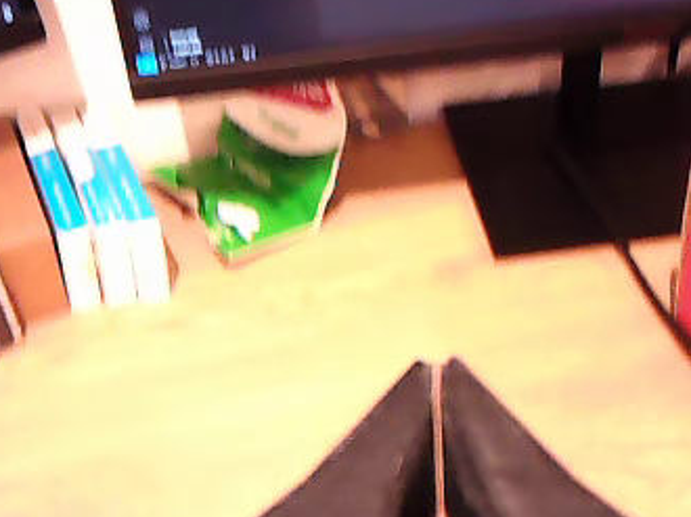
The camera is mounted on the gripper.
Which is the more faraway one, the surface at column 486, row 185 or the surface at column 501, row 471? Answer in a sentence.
The surface at column 486, row 185 is more distant.

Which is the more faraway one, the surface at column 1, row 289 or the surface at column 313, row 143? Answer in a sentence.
The surface at column 313, row 143 is more distant.

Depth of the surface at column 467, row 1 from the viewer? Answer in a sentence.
The depth is 479 mm.

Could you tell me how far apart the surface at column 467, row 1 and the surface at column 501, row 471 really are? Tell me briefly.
Around 415 mm, point to point.

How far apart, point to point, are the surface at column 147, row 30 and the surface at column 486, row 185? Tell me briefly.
199 mm or so.

